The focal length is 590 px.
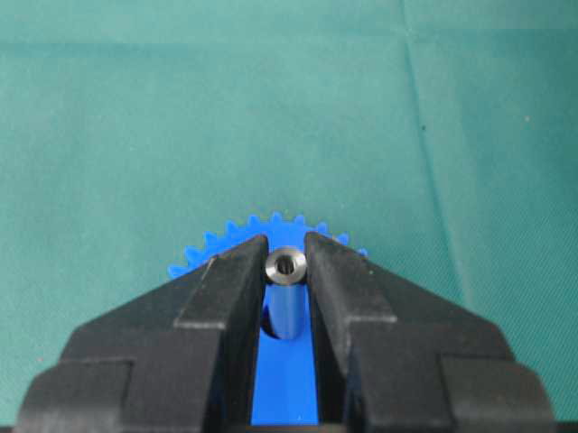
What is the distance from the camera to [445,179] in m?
0.23

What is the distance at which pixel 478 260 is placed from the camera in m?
0.21

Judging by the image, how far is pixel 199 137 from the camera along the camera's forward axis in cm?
23.0

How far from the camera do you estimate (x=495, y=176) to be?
226mm

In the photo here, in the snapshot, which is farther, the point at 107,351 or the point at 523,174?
the point at 523,174

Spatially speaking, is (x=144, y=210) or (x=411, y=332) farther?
(x=144, y=210)

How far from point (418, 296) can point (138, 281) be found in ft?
0.43

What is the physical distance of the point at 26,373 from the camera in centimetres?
19.7

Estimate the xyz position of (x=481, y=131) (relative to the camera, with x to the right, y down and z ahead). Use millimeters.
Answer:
(78, -37, 233)

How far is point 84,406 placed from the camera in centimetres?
7.1

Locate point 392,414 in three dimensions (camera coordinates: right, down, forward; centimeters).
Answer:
(1.3, 2.3, 7.1)

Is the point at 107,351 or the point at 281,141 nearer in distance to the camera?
the point at 107,351

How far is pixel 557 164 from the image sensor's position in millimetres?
228

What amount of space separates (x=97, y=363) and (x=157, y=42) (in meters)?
0.20

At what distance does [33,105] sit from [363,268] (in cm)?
17.5

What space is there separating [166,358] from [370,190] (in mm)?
155

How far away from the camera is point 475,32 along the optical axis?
9.86 inches

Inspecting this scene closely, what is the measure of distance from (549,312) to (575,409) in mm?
33

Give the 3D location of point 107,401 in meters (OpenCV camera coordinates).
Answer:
(-0.022, 0.022, 0.072)

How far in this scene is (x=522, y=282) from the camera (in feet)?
0.69

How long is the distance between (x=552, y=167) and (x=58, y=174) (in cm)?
19.0
